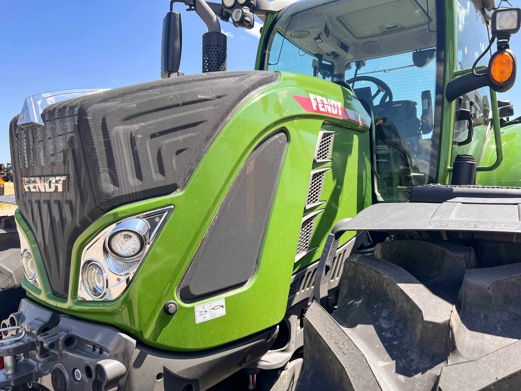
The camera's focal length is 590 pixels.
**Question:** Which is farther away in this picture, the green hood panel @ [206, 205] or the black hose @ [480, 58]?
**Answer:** the black hose

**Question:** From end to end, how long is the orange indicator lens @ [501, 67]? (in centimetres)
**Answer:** 13.4 cm

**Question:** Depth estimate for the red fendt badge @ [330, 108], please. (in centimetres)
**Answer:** 255.0 cm

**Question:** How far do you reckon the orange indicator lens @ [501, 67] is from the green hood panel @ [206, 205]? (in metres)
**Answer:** 1.414 m

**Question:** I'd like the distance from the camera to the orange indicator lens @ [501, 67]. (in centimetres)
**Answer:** 251.0 cm

